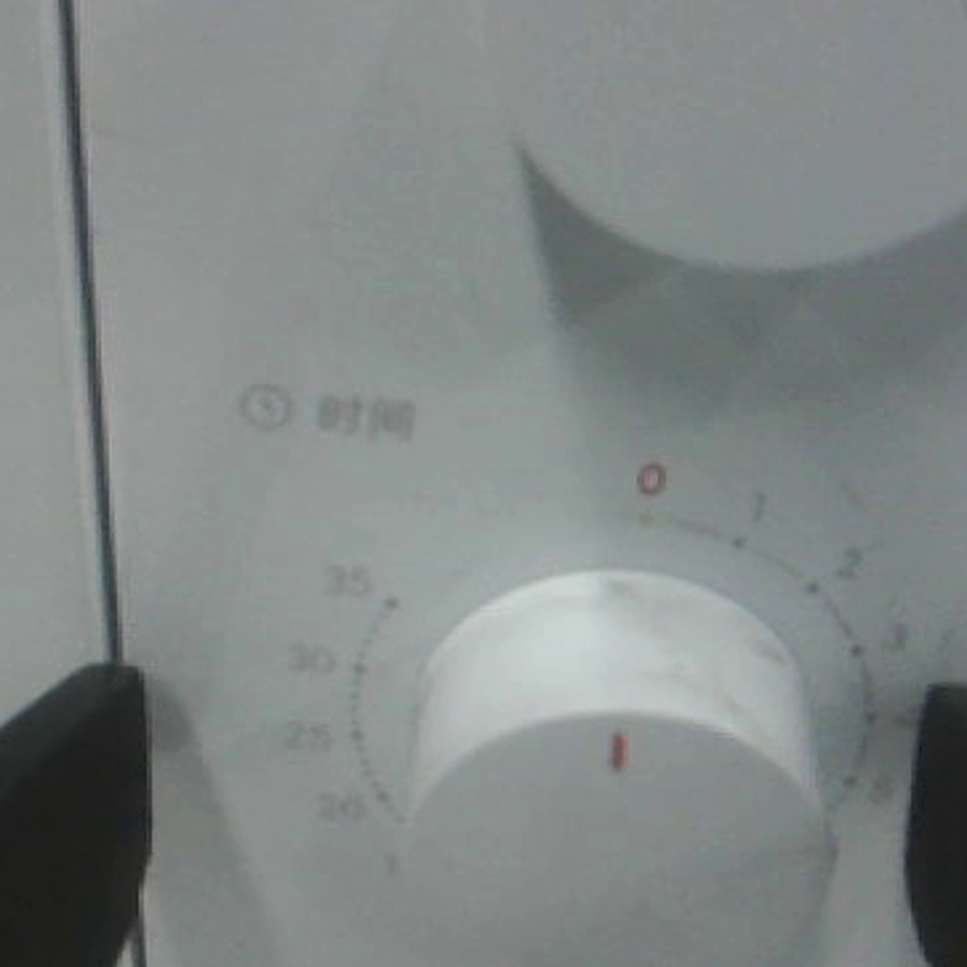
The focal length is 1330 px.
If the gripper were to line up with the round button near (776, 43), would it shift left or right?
right

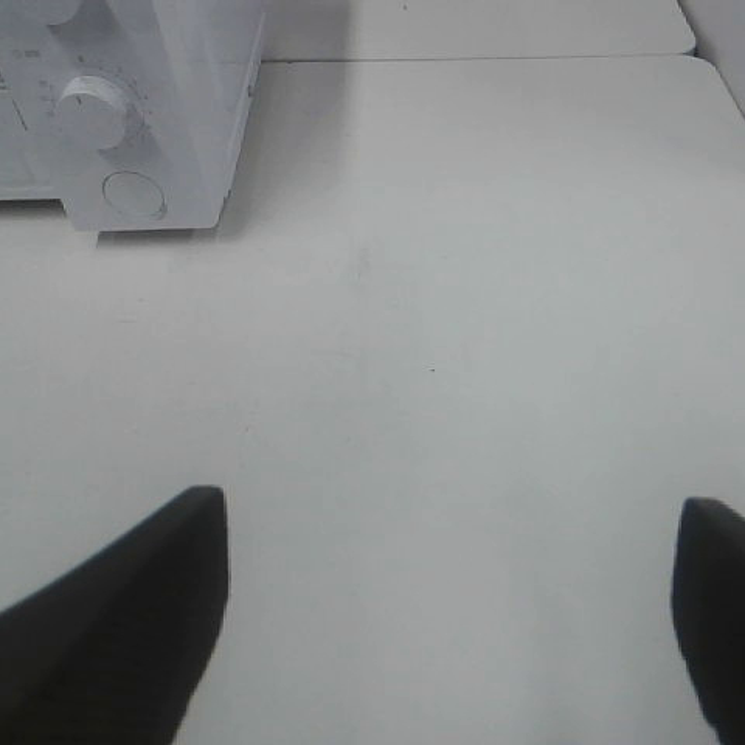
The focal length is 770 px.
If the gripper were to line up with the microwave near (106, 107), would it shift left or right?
left

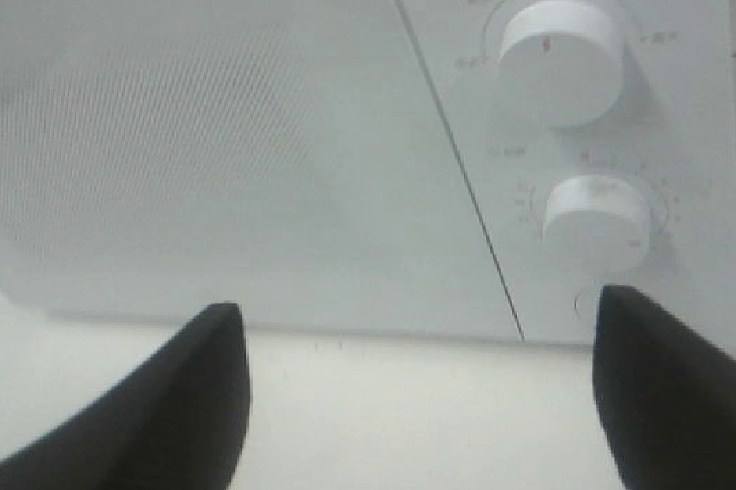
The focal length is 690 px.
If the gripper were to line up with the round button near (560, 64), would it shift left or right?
right

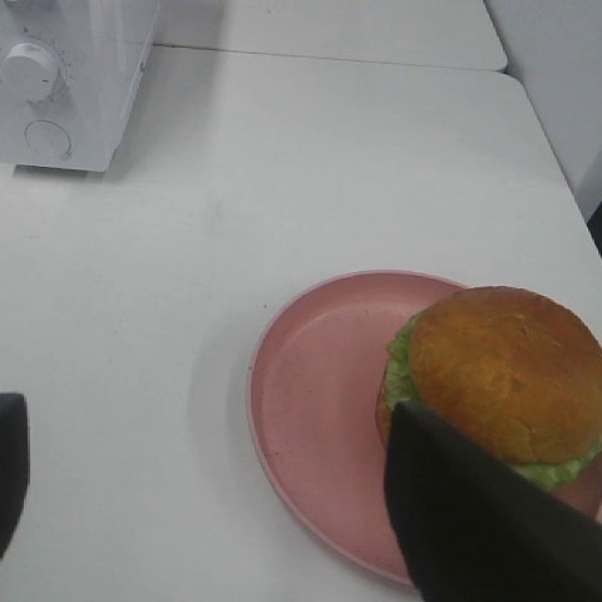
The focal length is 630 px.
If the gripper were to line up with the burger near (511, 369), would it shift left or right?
right

